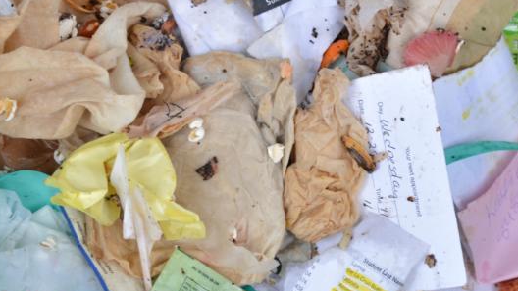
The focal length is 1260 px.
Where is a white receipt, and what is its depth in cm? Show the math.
Position in the image: (409, 169)
Endpoints: (385, 72), (442, 287)
Size in pixels = sqrt((442 - 385)^2 + (287 - 72)^2) = 222 px
Physical size: about 10.2 cm
Depth = focal length * physical size / size in pixels = 1260 * 10.2 / 222 = 57.9 cm
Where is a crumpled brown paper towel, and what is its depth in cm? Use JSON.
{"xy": [58, 70], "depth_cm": 51.9}
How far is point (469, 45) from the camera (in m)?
0.586
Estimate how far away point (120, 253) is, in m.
0.537
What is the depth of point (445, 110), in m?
0.590
